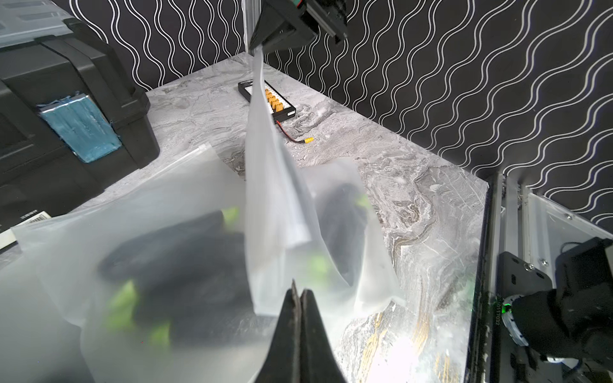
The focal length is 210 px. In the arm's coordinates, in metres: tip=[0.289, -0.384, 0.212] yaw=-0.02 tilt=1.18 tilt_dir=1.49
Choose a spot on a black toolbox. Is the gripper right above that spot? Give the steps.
Black toolbox: at (54, 67)
Going straight down, the gripper lands at: (277, 346)
Gap right in the image: about -0.245 m
Gap up in the image: about 0.197 m
Image right, in the arm's axes = (cos(yaw), sin(yaw)) = (cos(-0.02), sin(-0.02)) = (1.000, -0.020)
Image up, in the arm's axes = (-sin(yaw), cos(yaw)) = (0.020, 1.000)
Move = gap right * image right + gap up * image up = -0.245 * (1.000, -0.020) + 0.197 * (0.020, 1.000) = (-0.241, 0.202) m
Target = tip + move = (0.289, -0.384) + (-0.241, 0.202) = (0.048, -0.182) m
Distance to move = sqrt((-0.241)^2 + 0.202^2) = 0.314 m
Lined up (within 0.02 m)? 0.314 >= 0.02, so no
